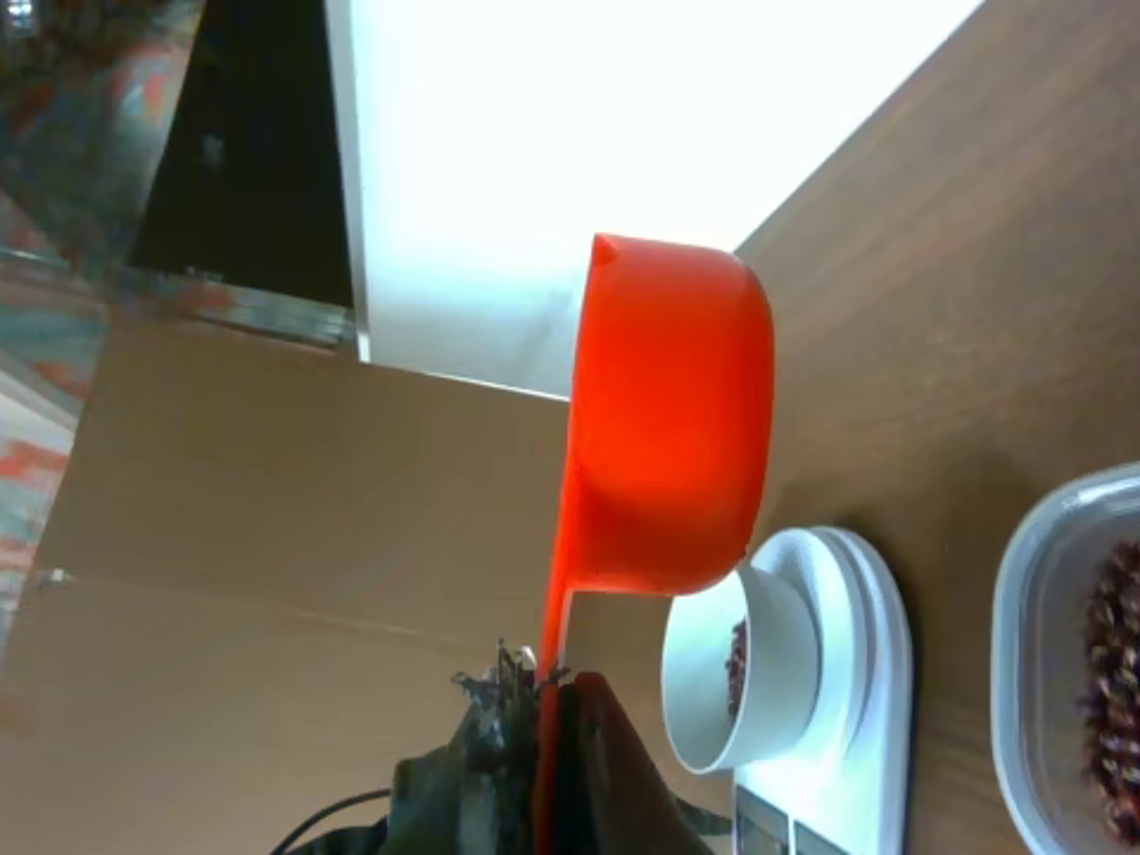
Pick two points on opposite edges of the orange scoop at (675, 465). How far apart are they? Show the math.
Physical size ≈ 2.8 cm
Edge pixels: (568, 452), (764, 476)
Apparent size = √((764 - 568)² + (476 - 452)²) = 197 px
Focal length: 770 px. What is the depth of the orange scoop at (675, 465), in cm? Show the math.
Distance = focal length × physical size / apparent size = 770 × 2.8 / 197 = 10.9 cm
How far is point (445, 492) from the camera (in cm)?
122.9
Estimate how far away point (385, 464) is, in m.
1.215
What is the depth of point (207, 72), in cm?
127.5
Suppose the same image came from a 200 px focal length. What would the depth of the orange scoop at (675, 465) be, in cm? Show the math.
Distance = focal length × physical size / apparent size = 200 × 2.8 / 197 = 2.8 cm
